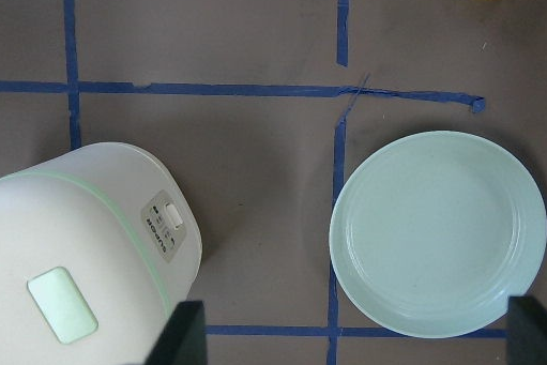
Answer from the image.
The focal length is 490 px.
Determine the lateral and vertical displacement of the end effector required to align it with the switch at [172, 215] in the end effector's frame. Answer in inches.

left: 4.9, down: 1.2

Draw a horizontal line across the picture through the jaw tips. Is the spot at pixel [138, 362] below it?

yes

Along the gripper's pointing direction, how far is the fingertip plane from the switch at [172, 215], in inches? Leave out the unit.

9.0

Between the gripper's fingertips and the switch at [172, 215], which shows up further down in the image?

the gripper's fingertips

